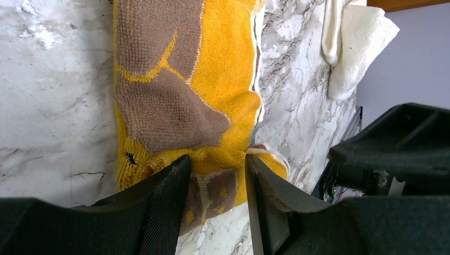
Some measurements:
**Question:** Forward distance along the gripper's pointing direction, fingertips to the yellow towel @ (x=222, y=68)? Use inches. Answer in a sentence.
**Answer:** Looking down the gripper's axis, the fingertips are behind the yellow towel @ (x=222, y=68) by 2.1 in.

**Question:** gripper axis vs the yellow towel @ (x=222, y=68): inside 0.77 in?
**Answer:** no

